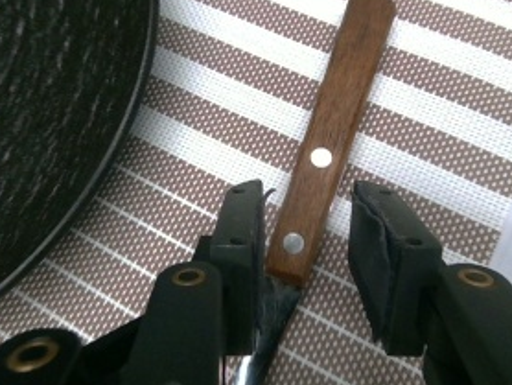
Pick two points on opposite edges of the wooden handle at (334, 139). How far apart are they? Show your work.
True span ≈ 1.4 cm
Opposite edges: (306, 131), (350, 145)
Apparent span = √((350 − 306)² + (145 − 131)²) = 46 px
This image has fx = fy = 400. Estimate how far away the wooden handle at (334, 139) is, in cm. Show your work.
Depth = focal length × true span / apparent span = 400 × 1.4 / 46 = 12.2 cm
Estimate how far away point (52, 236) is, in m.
0.11
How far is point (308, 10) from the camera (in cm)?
14.5
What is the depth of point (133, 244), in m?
0.13
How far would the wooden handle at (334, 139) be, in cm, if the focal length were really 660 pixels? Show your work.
Depth = focal length × true span / apparent span = 660 × 1.4 / 46 = 20.1 cm
